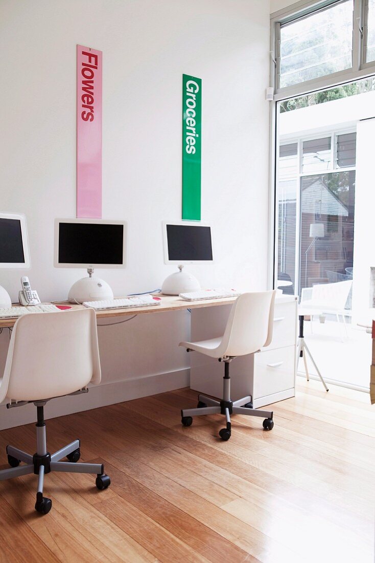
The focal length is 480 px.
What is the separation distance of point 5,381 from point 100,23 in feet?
8.29

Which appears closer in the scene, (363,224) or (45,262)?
(45,262)

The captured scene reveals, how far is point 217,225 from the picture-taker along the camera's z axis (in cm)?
411

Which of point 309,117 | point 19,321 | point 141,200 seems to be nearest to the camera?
point 19,321

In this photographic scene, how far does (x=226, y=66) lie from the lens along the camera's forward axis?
4.09 metres

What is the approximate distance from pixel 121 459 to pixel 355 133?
3.09 meters

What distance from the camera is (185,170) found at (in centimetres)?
382

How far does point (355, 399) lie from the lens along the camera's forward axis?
3.67 meters

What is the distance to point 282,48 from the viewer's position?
14.4ft

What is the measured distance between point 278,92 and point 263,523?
3686 millimetres

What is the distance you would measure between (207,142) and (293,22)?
1432 mm

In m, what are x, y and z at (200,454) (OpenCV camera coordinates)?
(0.07, 0.98, 2.68)

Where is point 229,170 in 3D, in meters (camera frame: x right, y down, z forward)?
(0.37, -0.98, 4.18)

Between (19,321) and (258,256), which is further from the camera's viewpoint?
(258,256)

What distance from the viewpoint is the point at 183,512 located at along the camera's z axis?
2092mm

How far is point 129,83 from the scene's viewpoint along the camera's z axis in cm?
344

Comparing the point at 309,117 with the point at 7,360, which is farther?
the point at 309,117

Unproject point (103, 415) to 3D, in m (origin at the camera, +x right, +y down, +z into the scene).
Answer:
(-0.58, 0.92, 3.26)

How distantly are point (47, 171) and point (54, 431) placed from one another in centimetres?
165

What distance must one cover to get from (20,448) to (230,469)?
1.19 metres

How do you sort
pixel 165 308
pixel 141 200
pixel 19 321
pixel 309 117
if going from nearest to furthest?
1. pixel 19 321
2. pixel 165 308
3. pixel 141 200
4. pixel 309 117

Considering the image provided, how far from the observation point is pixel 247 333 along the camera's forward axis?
2.93 m

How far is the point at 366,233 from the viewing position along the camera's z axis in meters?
3.88
